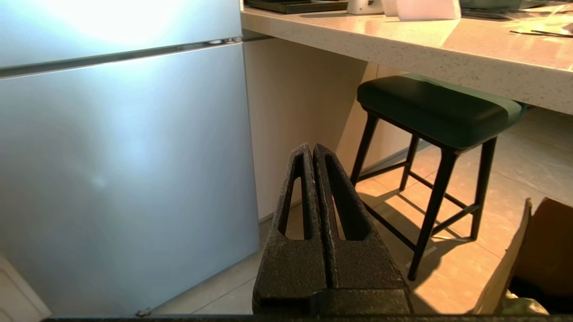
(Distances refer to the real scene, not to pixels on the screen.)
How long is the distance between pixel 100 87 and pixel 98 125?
0.272 ft

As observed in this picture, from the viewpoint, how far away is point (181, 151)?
757 mm

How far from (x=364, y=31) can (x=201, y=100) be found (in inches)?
16.58

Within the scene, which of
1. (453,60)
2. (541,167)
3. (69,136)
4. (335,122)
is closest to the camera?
(453,60)

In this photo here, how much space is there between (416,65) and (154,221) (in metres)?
0.739

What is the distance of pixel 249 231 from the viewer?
1.062 metres

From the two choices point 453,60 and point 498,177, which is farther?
point 498,177

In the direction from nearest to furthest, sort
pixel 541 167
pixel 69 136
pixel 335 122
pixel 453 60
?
pixel 453 60, pixel 69 136, pixel 335 122, pixel 541 167

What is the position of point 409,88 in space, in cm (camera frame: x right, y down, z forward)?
(38.8, -23.5, 92.3)

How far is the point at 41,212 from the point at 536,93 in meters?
0.887

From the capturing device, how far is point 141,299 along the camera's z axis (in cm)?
90.7

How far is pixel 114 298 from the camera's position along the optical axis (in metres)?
0.844

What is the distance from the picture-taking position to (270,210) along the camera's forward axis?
47.31 inches

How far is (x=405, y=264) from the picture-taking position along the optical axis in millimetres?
1117

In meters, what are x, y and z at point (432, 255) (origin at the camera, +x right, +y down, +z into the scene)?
(0.585, 0.378, 1.168)

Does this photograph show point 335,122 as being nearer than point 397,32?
No

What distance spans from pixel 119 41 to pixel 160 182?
348mm

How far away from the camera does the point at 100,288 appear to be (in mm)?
802

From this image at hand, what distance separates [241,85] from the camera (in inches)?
30.43

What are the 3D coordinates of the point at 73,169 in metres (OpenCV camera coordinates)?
(-0.462, 0.017, 0.626)

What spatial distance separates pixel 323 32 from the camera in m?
0.548

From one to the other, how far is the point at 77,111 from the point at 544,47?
2.599ft

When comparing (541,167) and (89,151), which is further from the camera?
(541,167)
